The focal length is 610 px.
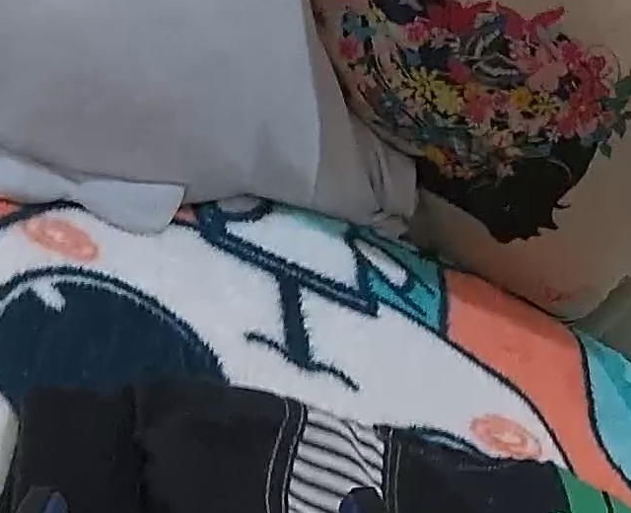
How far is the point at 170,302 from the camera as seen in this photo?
0.843ft

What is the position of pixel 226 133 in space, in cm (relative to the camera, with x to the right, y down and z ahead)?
(-4.2, -6.0, 28.8)

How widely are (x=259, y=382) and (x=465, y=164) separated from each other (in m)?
0.17

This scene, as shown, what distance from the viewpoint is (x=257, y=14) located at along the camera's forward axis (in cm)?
26.4

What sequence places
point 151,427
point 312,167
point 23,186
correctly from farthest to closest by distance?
1. point 312,167
2. point 23,186
3. point 151,427

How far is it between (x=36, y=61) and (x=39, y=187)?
6.1 cm

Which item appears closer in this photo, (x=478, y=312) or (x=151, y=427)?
(x=151, y=427)

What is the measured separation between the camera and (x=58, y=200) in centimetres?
27.2

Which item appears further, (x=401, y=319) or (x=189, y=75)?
(x=401, y=319)

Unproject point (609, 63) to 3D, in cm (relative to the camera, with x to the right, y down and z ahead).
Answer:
(15.0, -9.9, 26.9)

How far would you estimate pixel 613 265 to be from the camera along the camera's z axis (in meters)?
0.38

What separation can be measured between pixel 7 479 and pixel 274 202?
23.0 cm

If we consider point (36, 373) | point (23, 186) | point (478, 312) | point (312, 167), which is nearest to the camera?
point (36, 373)

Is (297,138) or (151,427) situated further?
(297,138)

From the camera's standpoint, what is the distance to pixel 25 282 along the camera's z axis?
8.78 inches

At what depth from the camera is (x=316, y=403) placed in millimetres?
253

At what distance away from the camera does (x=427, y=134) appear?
0.33 metres

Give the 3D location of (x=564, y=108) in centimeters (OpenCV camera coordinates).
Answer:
(13.1, -7.9, 29.1)

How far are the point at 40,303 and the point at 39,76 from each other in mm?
100

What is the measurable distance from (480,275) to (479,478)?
0.652 ft

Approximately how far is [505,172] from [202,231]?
0.17 meters

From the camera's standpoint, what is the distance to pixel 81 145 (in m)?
0.26

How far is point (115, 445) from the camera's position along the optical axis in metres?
0.16
